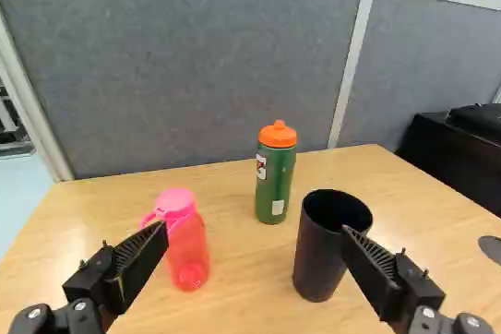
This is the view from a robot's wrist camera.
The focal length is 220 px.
Q1. Shifting the black cup which way, right or left in the camera view, would widen the horizontal gap between it and the red bottle at column 190, row 248?
[1] right
[2] left
A1. 1

Q2. If this photo were printed on thin paper, held up to a light and viewed from the back, on which side would the grey partition be: right or left?
[1] left
[2] right
A2. 2

Q3. Panning which way, right or left, would bring the grey partition through the centre of the view before it exits?
[1] right
[2] left
A3. 2

Q4. A curtain drawn sideways across the camera's view hides the red bottle at column 190, row 248 sooner than the black cup. Was it drawn from the left or right?
[1] left
[2] right
A4. 1

Q5. In top-left-origin pixel coordinates, would checking whether the y of the black cup is below the y of the green bottle at column 275, row 180 numerically return true?
[1] yes
[2] no
A5. 2

